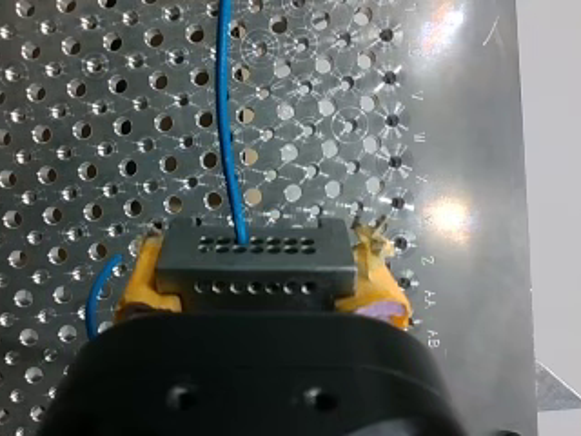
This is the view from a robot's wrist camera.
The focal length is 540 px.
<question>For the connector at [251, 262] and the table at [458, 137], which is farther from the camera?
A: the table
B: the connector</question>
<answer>A</answer>
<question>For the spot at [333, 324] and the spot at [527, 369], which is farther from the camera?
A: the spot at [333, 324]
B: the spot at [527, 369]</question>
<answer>B</answer>
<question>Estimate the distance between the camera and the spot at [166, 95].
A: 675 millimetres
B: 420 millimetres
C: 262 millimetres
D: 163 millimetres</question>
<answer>C</answer>
